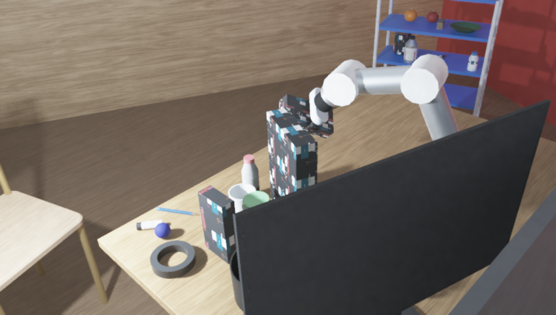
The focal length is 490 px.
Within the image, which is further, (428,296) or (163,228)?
(163,228)

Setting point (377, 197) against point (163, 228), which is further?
point (163, 228)

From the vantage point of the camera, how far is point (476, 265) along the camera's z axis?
40.30 inches

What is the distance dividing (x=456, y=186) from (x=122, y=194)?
2.21 meters

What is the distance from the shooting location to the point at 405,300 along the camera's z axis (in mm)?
944

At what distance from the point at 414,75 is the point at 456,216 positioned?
41.7 centimetres

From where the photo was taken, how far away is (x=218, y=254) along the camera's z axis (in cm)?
125.0

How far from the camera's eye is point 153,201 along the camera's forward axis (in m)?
2.66

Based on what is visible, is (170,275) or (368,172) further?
(170,275)

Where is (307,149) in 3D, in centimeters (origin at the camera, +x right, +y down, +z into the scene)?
(7.0, -1.8, 115.0)

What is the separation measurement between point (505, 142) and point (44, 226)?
159.7 cm

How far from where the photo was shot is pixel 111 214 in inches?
101.30

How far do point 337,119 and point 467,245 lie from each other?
3.100ft

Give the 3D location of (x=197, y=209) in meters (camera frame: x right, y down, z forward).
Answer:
(-0.233, 0.149, 1.421)

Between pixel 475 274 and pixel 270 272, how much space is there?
680 millimetres

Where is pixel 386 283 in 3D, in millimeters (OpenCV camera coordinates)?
(195, 227, 882)

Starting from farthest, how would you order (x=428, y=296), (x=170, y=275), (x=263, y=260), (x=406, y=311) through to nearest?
(x=170, y=275) → (x=406, y=311) → (x=428, y=296) → (x=263, y=260)

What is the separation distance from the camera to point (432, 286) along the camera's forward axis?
971 mm

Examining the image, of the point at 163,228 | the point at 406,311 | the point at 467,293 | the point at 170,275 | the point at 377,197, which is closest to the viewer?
the point at 467,293

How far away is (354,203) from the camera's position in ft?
2.40

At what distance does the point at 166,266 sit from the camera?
3.929ft

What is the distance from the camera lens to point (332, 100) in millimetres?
1299

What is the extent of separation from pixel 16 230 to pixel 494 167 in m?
1.64
